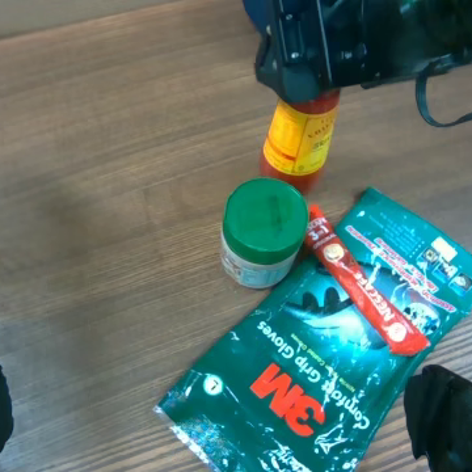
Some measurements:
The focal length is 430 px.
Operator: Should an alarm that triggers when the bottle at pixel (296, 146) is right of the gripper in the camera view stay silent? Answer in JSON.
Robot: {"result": "no"}
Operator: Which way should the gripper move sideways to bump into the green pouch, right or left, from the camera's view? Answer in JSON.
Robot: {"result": "right"}
